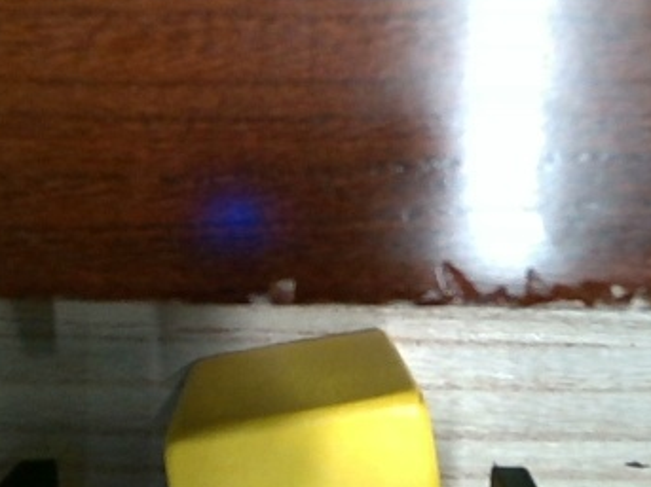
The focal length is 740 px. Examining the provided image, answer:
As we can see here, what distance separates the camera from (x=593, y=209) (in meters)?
0.09

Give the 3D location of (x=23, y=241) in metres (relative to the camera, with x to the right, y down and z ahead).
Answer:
(-0.037, 0.000, 0.089)

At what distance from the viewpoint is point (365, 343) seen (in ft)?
0.56

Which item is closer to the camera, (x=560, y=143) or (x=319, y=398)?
(x=560, y=143)

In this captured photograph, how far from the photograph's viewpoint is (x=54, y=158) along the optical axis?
0.09 metres

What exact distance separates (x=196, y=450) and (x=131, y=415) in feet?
0.18

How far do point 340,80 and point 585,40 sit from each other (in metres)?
0.03

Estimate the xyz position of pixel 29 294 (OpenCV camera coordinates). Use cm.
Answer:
(-3.6, 0.6, 9.0)

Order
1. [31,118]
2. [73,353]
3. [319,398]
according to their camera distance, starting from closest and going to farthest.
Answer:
[31,118] → [319,398] → [73,353]

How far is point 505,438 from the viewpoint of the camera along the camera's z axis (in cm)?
19.0

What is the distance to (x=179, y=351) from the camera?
18.2cm

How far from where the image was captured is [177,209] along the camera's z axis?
90mm

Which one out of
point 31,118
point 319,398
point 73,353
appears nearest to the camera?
point 31,118

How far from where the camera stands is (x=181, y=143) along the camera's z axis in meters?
0.09

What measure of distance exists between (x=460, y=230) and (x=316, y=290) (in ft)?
0.06

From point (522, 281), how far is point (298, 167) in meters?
0.03

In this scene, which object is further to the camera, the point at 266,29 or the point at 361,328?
the point at 361,328

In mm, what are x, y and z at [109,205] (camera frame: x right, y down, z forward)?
(-26, -5, 89)

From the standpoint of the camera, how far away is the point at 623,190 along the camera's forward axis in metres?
0.09

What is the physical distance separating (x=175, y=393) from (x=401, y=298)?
10.7 centimetres

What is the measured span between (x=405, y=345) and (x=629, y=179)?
0.332 feet

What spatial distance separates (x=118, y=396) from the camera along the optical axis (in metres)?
0.18

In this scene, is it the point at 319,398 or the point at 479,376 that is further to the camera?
the point at 479,376
